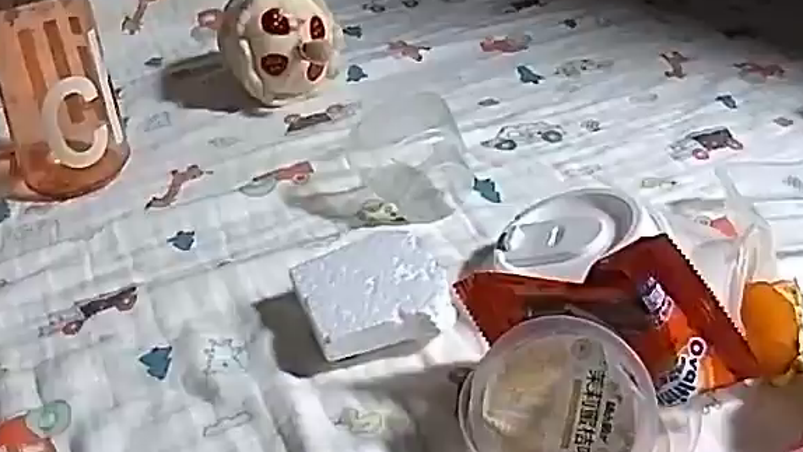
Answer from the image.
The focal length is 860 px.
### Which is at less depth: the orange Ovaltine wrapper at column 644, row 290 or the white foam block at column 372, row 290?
orange Ovaltine wrapper

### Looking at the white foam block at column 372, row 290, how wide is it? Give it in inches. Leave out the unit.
2.6

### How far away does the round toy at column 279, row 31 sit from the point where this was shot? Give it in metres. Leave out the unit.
0.549

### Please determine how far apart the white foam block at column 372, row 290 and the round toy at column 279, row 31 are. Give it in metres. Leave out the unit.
0.258

